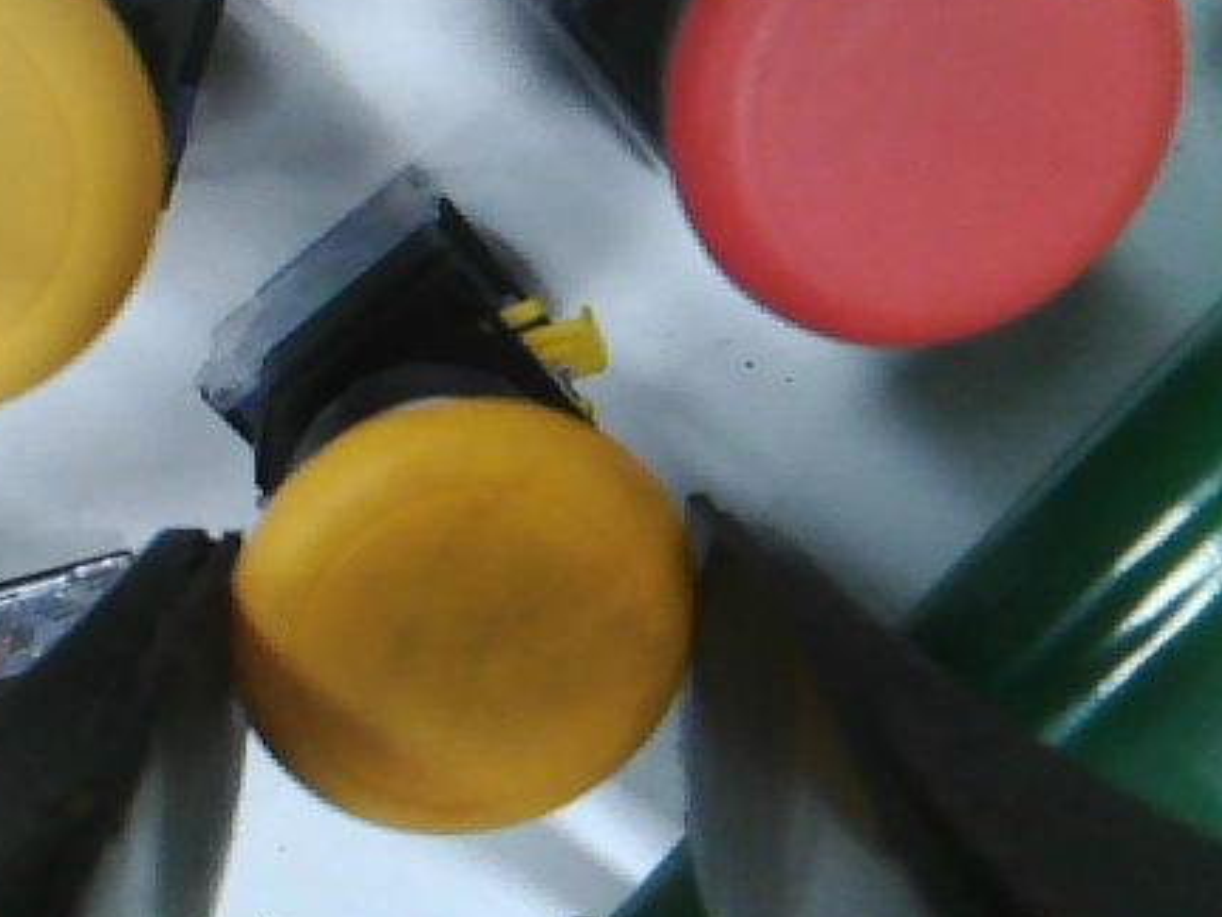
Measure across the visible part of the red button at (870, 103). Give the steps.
True size ≈ 3.8 cm
Opposite edges: (675, 168), (1174, 2)
Size in pixels = √((1174 − 675)² + (168 − 2)²) = 526 px
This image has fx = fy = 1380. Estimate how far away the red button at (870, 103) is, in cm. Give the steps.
Distance = focal length × true size / size in pixels = 1380 × 3.8 / 526 = 10.0 cm
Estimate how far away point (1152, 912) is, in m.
0.063
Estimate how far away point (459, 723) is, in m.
0.111
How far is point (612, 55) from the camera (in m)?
0.141
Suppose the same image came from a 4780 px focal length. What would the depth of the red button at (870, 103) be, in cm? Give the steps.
Distance = focal length × true size / size in pixels = 4780 × 3.8 / 526 = 34.5 cm
